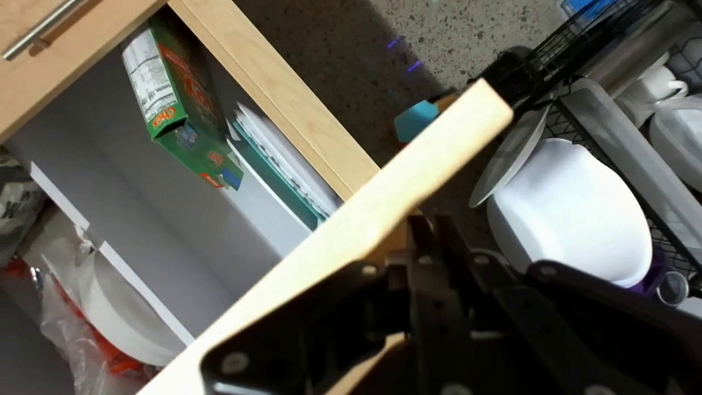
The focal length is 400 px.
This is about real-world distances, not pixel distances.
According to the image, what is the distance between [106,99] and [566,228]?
80.2 centimetres

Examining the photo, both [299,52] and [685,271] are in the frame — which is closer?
[685,271]

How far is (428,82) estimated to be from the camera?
2.726ft

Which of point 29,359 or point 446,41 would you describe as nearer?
point 29,359

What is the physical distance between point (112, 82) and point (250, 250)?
0.382 m

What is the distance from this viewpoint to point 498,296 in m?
0.101

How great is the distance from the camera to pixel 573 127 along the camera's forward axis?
60.5 cm

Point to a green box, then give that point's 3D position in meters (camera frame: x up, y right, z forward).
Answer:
[186, 109], at (0.111, -0.212, 0.507)

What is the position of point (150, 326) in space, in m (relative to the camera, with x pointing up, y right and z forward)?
(-0.189, -0.301, 0.595)

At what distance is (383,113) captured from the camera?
2.713 ft

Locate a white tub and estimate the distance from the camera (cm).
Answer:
(571,214), 60.2 cm

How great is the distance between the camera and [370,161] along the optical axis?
0.540 metres

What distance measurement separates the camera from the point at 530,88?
658 millimetres

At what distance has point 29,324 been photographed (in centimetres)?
68.2

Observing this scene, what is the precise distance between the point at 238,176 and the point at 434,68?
1.504ft

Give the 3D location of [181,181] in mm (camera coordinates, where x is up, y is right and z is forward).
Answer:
(31, -323, 755)

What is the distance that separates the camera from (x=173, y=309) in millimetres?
569

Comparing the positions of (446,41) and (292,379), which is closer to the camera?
(292,379)

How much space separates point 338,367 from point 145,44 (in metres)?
0.564
